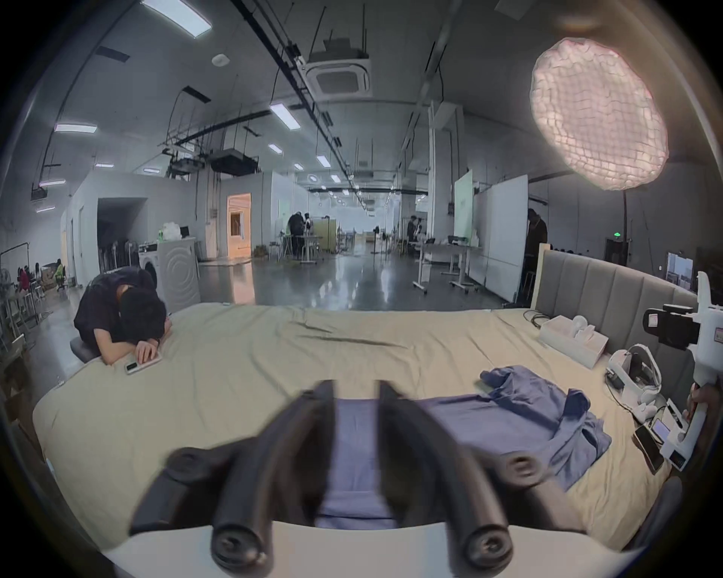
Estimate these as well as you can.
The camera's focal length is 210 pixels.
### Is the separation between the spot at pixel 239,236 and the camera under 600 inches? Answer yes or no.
Yes.

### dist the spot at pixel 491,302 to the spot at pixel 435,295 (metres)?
0.846 metres.

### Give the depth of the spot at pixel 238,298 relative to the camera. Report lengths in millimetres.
2725 millimetres.

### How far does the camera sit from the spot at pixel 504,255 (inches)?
108.2 inches.

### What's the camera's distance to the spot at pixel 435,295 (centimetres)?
304.1 centimetres.

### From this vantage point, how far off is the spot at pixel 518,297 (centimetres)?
242.9 centimetres.

